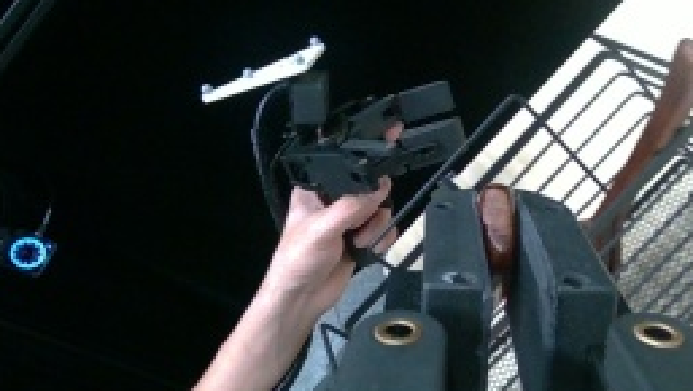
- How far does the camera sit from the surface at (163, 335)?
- Around 51.0 inches.
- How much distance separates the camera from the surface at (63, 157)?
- Approximately 42.6 inches.
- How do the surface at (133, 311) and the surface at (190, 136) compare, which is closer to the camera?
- The surface at (190, 136) is in front.
